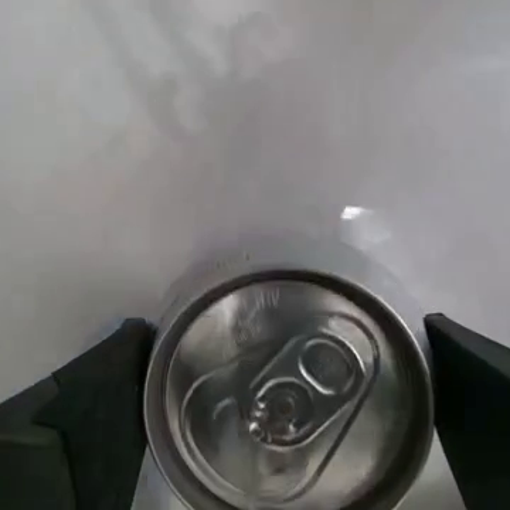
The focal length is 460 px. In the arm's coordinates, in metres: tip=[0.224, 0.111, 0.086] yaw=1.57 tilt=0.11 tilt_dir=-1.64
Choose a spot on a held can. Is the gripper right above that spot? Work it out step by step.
Held can: pixel (289, 390)
Where the gripper would land: (288, 334)
Error right in the picture ~ 0.001 m
Error up in the picture ~ -0.005 m
Picture right, in the arm's axes = (cos(yaw), sin(yaw)) = (cos(1.57), sin(1.57)) = (0.001, 1.000)
Picture up, in the arm's axes = (-sin(yaw), cos(yaw)) = (-1.000, 0.001)
Move = error right * picture right + error up * picture up = 0.001 * (0.001, 1.000) + (-0.005) * (-1.000, 0.001) = (0.005, 0.001) m
Target = tip + move = (0.224, 0.111) + (0.005, 0.001) = (0.229, 0.112) m
Length of the move = sqrt(0.005**2 + 0.001**2) = 0.005 m
Lined up (within 0.02 m)? 0.005 < 0.02, so yes
